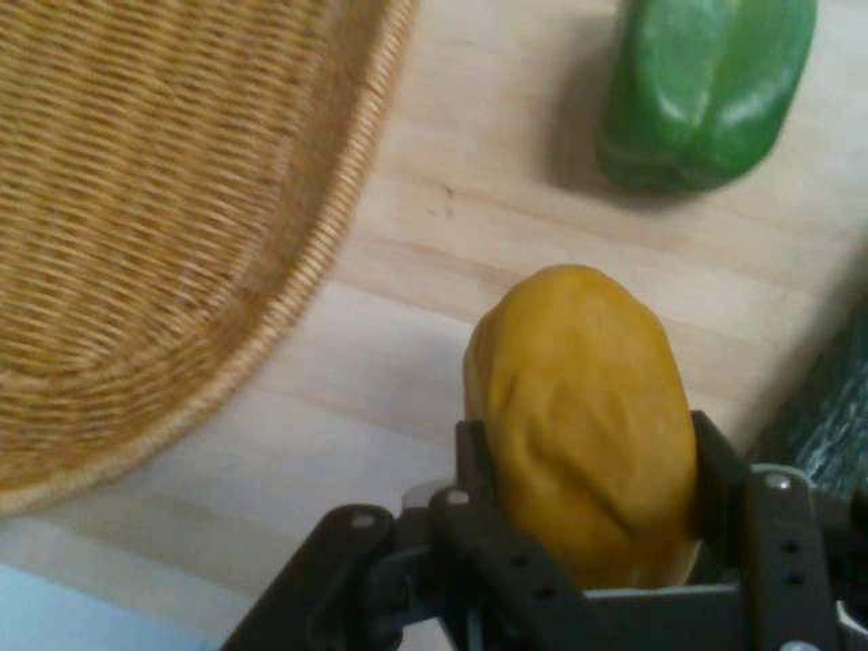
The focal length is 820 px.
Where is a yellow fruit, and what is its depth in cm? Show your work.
Pixel: (574, 389)
Edges: (495, 467), (686, 400)
Apparent size = sqrt((686 - 495)^2 + (467 - 400)^2) = 202 px
True size ≈ 4.1 cm
Distance = focal length * true size / apparent size = 820 * 4.1 / 202 = 16.6 cm
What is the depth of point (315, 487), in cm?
30.9
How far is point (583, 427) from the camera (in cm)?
15.9
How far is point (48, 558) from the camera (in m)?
0.310
